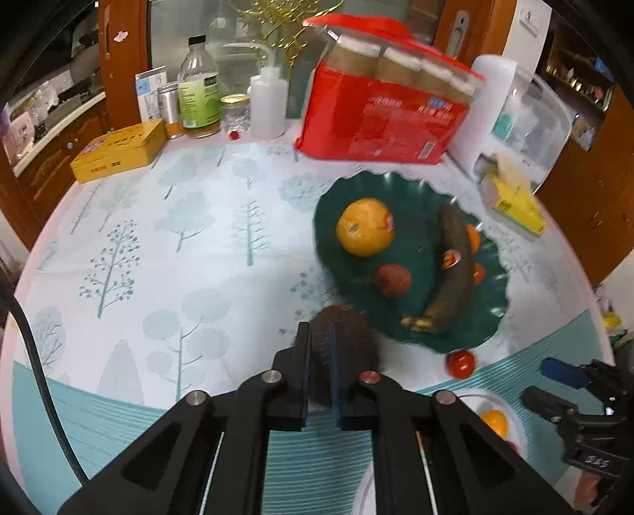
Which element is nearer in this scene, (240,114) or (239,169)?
(239,169)

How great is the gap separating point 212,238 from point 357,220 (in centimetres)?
14.6

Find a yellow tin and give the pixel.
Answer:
[119,151]

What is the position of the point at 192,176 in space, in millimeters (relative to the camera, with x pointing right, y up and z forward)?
(-171, 128, 292)

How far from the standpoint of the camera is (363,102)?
0.259 metres

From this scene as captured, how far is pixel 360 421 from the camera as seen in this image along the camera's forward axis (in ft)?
0.213

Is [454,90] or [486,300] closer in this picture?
[486,300]

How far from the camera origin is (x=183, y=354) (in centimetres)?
16.6

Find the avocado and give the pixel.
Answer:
[353, 345]

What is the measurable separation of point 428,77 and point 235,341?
0.409 metres

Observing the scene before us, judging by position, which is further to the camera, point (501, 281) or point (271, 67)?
point (271, 67)

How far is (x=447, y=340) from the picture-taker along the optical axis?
0.185 m

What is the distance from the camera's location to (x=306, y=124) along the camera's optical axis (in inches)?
11.91

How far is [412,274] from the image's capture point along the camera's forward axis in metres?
0.236

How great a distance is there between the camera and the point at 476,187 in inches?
15.70

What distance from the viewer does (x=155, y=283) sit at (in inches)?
7.72

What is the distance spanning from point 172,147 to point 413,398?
1.538ft

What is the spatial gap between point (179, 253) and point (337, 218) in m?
0.166

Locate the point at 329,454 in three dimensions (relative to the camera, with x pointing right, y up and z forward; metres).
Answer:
(0.010, -0.136, 0.139)
